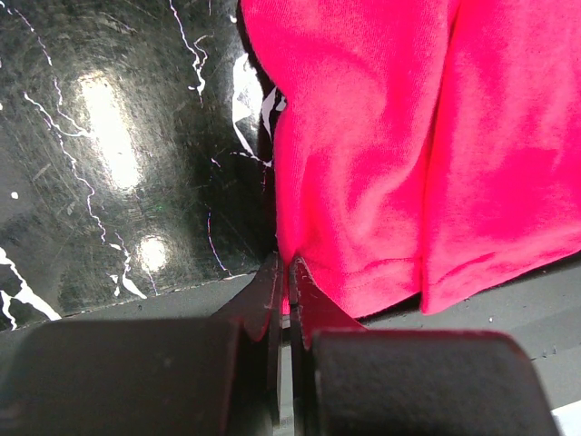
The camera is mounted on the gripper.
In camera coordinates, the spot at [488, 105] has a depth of 0.13 m.
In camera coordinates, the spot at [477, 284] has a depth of 0.17 m.
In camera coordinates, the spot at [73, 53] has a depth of 0.11 m.
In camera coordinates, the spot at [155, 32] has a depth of 0.11 m.
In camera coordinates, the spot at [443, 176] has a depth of 0.14 m.
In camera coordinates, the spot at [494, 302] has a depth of 0.19 m.
